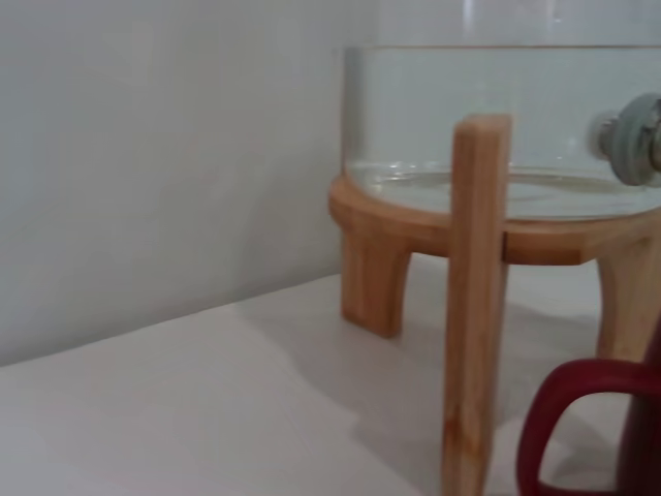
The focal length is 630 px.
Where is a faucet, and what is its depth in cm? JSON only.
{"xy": [632, 140], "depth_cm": 22.3}
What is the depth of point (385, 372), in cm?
33.8
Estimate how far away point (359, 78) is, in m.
0.27
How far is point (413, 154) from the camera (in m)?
0.27
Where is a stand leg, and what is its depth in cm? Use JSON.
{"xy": [475, 300], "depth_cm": 21.1}
